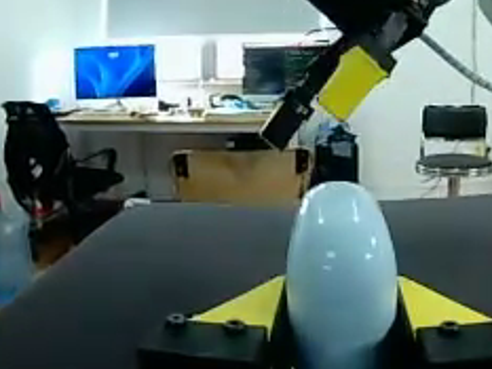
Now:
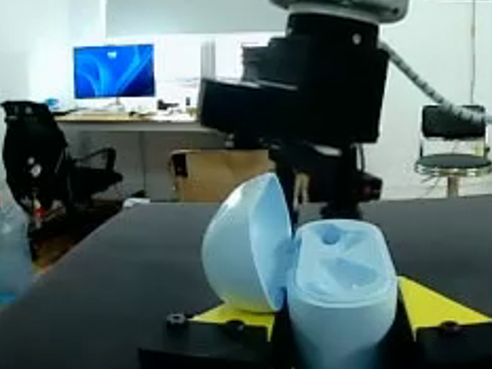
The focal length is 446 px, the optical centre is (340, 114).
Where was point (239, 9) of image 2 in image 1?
[241, 10]
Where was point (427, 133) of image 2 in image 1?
[428, 134]
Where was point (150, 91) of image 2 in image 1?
[152, 92]
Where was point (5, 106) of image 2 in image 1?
[6, 107]
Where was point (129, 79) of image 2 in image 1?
[131, 79]
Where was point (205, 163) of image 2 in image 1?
[207, 164]
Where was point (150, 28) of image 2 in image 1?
[152, 29]
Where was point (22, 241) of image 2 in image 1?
[23, 241]
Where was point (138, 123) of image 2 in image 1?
[139, 123]
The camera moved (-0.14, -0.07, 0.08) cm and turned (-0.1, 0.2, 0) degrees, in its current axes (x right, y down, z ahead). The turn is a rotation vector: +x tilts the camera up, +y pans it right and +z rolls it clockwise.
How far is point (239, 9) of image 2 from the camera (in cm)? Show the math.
Same point in image 1: (241, 10)
Lens distortion: small
Without the rotation = (241, 10) rotated by (0.1, -0.2, 0) degrees = (239, 9)
Disparity in x = 239 − 239 = 0 px, too small to triangulate
Depth by eye ≈ 272.5 cm
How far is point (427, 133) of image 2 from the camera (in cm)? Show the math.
Same point in image 1: (428, 134)
Lens distortion: small
Without the rotation = (428, 134) rotated by (0.1, -0.2, 0) degrees = (426, 133)
Disparity in x = 426 − 427 = -1 px, too small to triangulate
Depth by eye ≈ 213.2 cm
